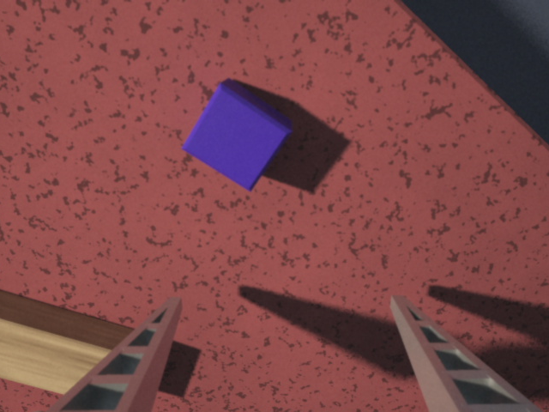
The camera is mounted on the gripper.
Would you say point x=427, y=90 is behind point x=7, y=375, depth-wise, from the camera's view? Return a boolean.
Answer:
false
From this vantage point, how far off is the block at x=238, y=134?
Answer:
about 12.9 cm
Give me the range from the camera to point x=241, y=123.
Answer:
about 12.8 cm
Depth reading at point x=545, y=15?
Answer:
about 72.7 cm
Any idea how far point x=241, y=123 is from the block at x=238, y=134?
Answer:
about 0.4 cm
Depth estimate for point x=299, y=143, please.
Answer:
about 15.3 cm
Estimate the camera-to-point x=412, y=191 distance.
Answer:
about 15.9 cm
